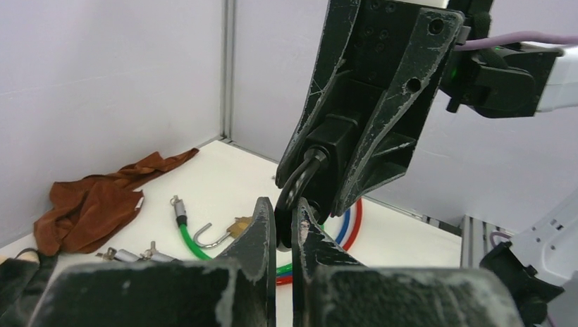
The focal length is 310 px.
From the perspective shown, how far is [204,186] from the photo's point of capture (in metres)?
0.714

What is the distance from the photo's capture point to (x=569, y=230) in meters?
0.375

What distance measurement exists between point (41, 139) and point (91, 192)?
12.5cm

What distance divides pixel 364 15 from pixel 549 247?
408mm

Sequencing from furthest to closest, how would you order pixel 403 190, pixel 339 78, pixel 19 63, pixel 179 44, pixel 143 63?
1. pixel 403 190
2. pixel 179 44
3. pixel 143 63
4. pixel 19 63
5. pixel 339 78

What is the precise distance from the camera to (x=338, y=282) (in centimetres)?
3.3

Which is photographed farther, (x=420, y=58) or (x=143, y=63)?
(x=143, y=63)

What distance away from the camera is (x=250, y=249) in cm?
8.5

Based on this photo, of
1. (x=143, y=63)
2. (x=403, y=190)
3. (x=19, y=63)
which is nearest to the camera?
(x=19, y=63)

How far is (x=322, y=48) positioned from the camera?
0.189 meters

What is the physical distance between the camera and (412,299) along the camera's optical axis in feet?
0.104

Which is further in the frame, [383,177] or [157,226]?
[157,226]

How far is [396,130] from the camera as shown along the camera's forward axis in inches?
7.60

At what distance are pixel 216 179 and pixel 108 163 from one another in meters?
0.235

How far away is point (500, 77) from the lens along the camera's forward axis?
0.239 meters

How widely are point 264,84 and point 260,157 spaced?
0.731ft

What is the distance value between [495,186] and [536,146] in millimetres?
116

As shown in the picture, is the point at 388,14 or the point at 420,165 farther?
the point at 420,165

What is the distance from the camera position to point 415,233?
0.666 m

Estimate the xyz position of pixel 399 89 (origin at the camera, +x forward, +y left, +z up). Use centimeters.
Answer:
(16.7, -6.1, 4.0)

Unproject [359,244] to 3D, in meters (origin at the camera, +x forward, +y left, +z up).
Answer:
(0.614, -0.142, -0.164)

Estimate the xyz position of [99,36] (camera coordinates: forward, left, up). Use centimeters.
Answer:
(56.3, 35.0, 23.4)

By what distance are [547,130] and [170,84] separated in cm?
82.5
